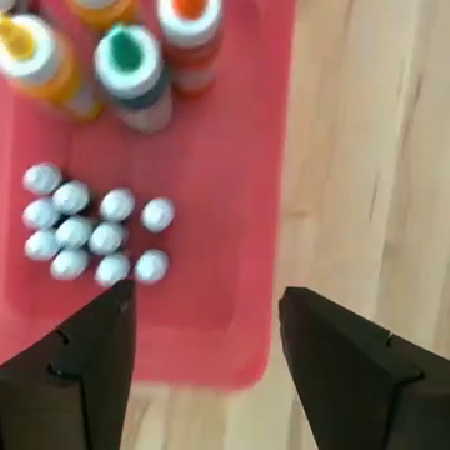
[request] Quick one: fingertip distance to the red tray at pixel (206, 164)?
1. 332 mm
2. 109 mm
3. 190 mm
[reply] 3.
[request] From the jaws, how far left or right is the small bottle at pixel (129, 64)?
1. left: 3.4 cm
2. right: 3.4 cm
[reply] 1.
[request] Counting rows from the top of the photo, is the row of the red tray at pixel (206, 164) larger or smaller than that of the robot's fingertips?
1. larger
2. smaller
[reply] 2.
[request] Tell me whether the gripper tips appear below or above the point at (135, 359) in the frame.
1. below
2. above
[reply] 2.
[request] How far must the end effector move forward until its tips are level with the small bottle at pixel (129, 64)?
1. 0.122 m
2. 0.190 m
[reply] 1.
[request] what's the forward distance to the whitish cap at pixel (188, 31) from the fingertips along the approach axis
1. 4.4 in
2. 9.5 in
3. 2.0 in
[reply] 1.
